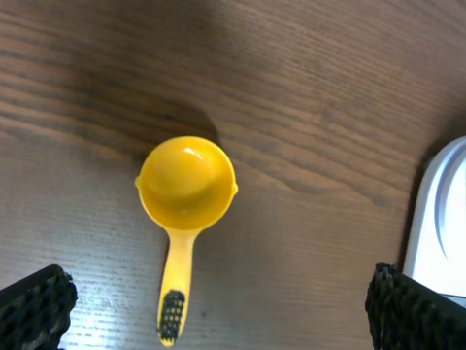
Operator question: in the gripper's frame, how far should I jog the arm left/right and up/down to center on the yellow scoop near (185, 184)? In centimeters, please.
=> Shift 2.7 cm left and 3.5 cm down.
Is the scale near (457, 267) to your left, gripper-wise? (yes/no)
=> No
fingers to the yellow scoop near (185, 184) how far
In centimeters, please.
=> Looks like 14.1 cm.
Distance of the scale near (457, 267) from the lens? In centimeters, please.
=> Roughly 29.3 cm from the viewpoint.
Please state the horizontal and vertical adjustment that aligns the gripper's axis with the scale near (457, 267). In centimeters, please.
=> Move 22.0 cm right and 13.5 cm down.
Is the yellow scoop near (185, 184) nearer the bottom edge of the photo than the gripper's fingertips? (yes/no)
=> No.
